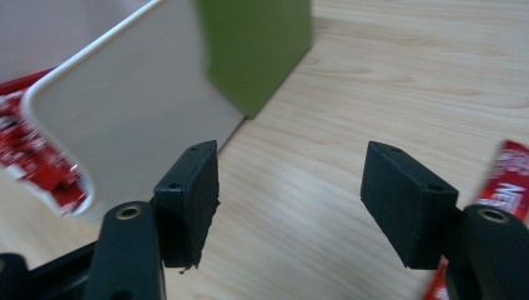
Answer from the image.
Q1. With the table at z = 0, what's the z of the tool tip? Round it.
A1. 7 centimetres

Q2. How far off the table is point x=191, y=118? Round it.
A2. 5 centimetres

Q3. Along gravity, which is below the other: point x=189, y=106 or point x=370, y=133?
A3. point x=370, y=133

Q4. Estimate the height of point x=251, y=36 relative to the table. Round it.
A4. 7 centimetres

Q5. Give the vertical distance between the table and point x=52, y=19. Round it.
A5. 9 centimetres

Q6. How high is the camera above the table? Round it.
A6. 16 centimetres

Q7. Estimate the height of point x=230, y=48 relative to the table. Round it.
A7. 7 centimetres

